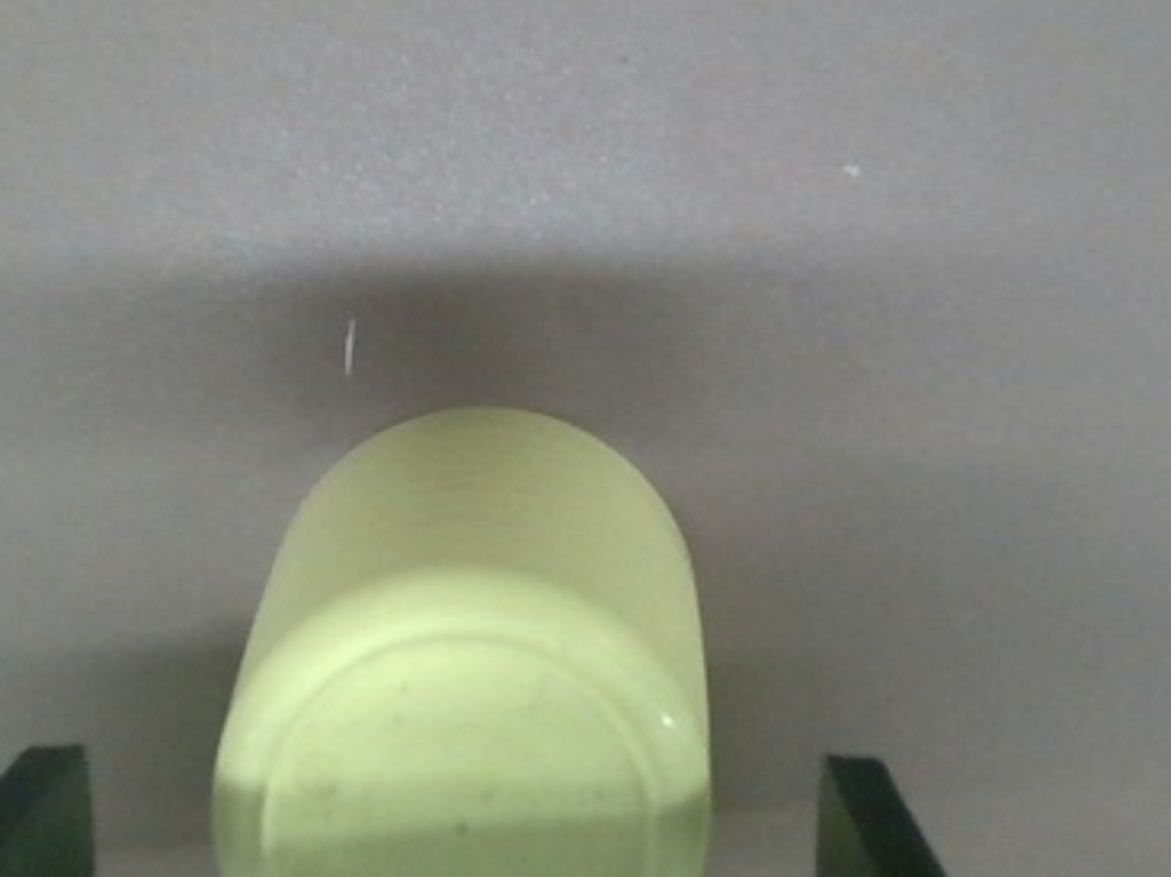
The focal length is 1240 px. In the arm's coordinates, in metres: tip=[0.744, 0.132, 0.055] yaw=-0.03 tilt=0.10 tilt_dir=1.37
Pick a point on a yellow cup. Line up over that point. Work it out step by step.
Yellow cup: at (465, 763)
Going straight down, the gripper lands at: (467, 785)
Offset right in the image: about 0.001 m
Offset up in the image: about 0.014 m
Image right, in the arm's axes = (cos(yaw), sin(yaw)) = (cos(-0.03), sin(-0.03)) = (1.000, -0.030)
Image up, in the arm's axes = (-sin(yaw), cos(yaw)) = (0.030, 1.000)
Move = offset right * image right + offset up * image up = 0.001 * (1.000, -0.030) + 0.014 * (0.030, 1.000) = (0.001, 0.014) m
Goal = tip + move = (0.744, 0.132) + (0.001, 0.014) = (0.745, 0.146) m
Length of the move = sqrt(0.001^2 + 0.014^2) = 0.014 m
Lined up to begin with (within 0.02 m)? 0.014 < 0.02, so yes
